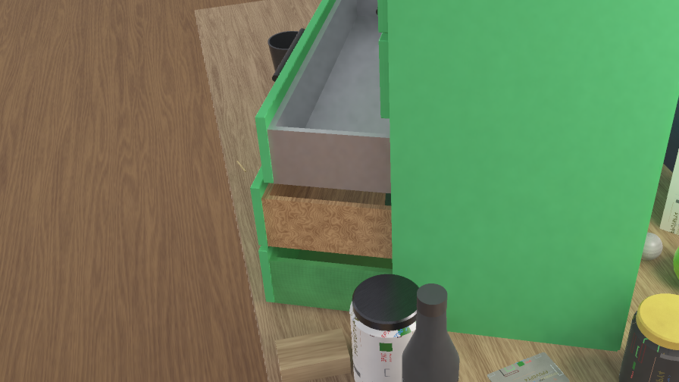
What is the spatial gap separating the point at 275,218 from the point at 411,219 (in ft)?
0.581

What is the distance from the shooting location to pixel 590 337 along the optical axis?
990 millimetres

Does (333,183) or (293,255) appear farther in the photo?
(293,255)

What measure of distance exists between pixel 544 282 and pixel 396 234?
188mm

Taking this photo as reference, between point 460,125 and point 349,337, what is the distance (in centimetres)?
34.7

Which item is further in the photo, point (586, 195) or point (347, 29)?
point (347, 29)

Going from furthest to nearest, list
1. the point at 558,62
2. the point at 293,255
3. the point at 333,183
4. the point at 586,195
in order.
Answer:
the point at 293,255
the point at 333,183
the point at 586,195
the point at 558,62

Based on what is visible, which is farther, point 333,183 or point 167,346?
point 167,346

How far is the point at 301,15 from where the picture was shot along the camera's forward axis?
6.165ft

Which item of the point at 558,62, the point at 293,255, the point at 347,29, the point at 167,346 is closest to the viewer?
the point at 558,62

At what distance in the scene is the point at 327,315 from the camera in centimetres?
107.3

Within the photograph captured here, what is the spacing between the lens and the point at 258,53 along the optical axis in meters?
1.729

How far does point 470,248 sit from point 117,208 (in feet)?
6.693

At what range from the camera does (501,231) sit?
0.921 m

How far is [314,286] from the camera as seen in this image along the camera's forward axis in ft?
3.462

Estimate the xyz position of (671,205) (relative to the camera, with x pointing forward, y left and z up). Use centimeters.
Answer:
(114.8, -48.6, -2.2)

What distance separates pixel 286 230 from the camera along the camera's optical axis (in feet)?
3.301

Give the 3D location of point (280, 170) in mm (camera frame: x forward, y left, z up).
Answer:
(950, 72, 25)

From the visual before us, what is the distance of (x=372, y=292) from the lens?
90.8cm

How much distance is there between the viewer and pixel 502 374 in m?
0.974

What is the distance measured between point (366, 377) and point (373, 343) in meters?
0.066

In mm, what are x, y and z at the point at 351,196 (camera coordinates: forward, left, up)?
(1101, -16, -8)

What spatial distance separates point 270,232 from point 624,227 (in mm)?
429
